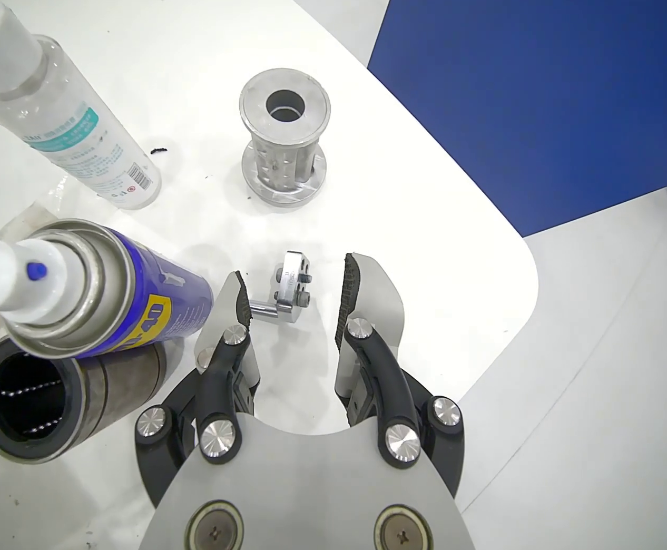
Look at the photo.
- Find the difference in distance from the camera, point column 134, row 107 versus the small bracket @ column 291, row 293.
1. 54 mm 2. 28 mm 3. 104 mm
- 2
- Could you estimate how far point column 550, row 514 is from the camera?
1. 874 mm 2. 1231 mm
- 1
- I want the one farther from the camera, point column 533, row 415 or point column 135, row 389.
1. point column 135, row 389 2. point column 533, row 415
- 2
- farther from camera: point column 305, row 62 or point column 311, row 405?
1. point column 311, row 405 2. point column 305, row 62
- 2
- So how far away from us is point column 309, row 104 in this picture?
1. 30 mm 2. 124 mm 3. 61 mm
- 2
